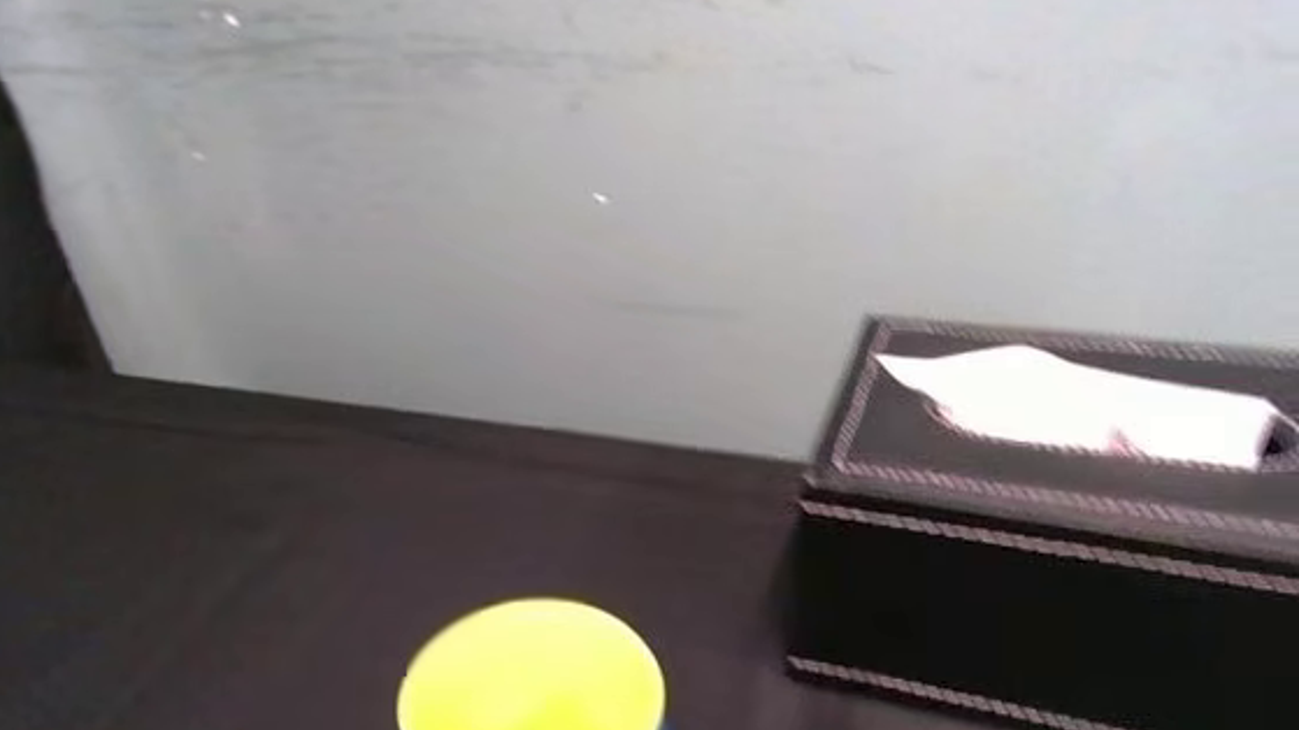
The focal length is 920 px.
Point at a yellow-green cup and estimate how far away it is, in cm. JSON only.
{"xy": [533, 705], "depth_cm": 25.6}
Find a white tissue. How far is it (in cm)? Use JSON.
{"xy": [1023, 396], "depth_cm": 31.1}
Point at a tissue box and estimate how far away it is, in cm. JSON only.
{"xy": [1095, 596], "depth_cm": 27.5}
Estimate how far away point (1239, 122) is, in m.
0.523
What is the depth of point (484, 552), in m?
0.436
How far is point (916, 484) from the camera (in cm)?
28.8
